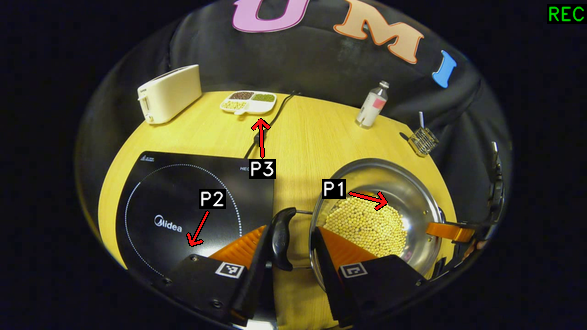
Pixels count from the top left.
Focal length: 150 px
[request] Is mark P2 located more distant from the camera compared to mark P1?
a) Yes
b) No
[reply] b
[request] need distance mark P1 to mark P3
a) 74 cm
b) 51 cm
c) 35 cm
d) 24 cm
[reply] c
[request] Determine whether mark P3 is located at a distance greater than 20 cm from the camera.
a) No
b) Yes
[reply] b
